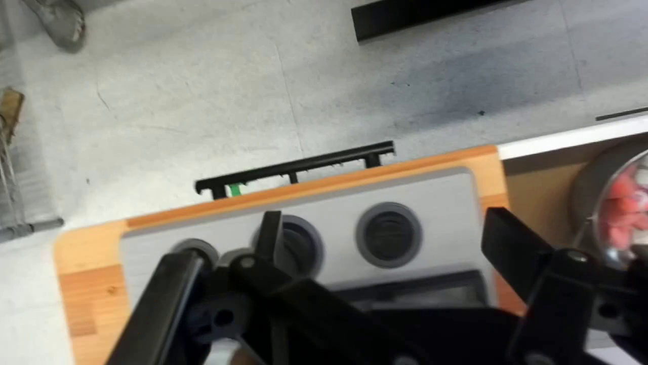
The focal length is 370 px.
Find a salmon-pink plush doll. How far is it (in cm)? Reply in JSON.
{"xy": [624, 216], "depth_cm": 30.7}
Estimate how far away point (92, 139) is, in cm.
98.6
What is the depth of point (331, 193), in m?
0.288
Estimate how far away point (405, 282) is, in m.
0.273
